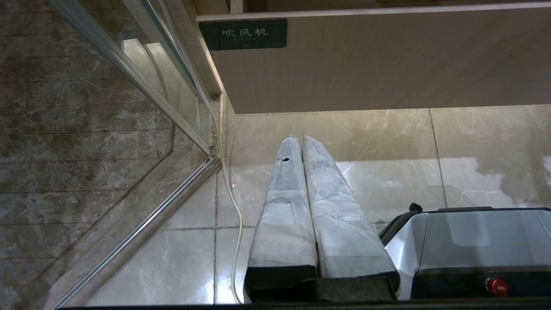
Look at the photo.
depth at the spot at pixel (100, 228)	71cm
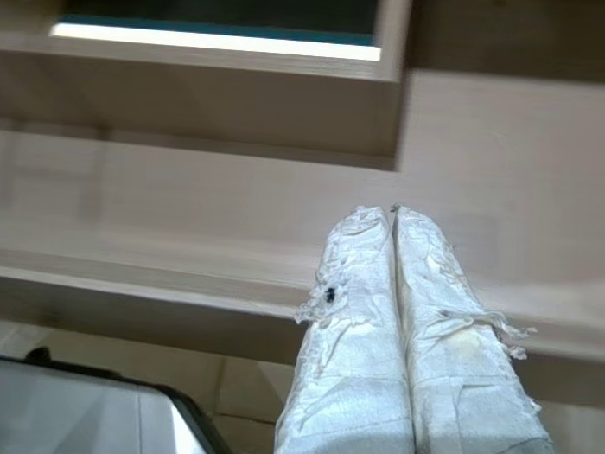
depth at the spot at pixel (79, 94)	53cm
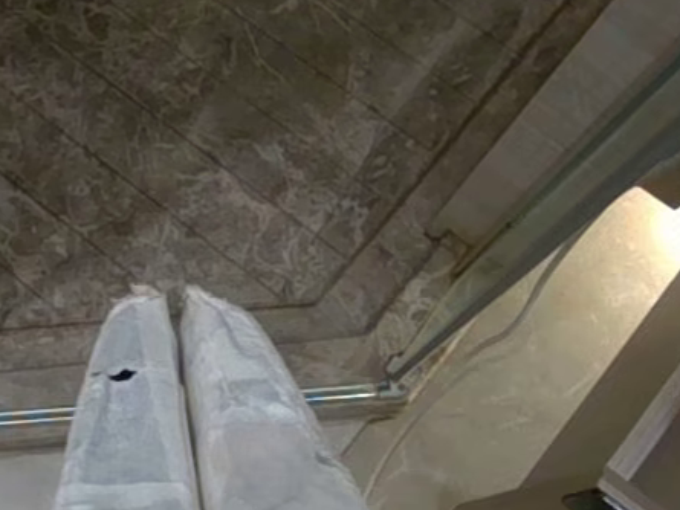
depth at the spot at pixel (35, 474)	97cm
